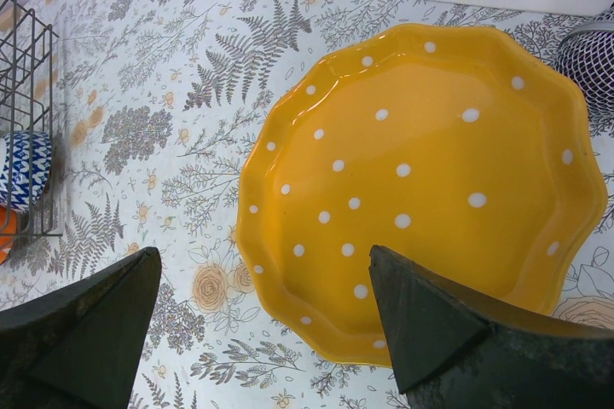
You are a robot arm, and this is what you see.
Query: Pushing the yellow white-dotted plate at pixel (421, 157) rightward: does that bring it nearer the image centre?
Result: No.
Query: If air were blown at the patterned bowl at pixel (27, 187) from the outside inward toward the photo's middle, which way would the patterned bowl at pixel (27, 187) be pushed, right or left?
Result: Right.
